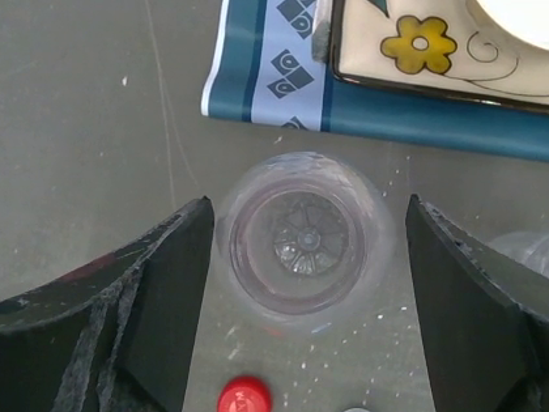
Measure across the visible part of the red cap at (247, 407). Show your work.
Physical span ≈ 3.2 cm
Endpoints: (217, 407), (271, 407)
Apparent span = 271 - 217 = 54 px
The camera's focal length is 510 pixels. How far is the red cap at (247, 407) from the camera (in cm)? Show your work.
Depth = focal length * physical span / apparent span = 510 * 3.2 / 54 = 30.2 cm
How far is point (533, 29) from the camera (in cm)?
30.1
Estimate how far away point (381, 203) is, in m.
0.332
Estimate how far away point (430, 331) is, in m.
0.122
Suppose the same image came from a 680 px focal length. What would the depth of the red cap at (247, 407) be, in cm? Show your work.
Depth = focal length * physical span / apparent span = 680 * 3.2 / 54 = 40.3 cm
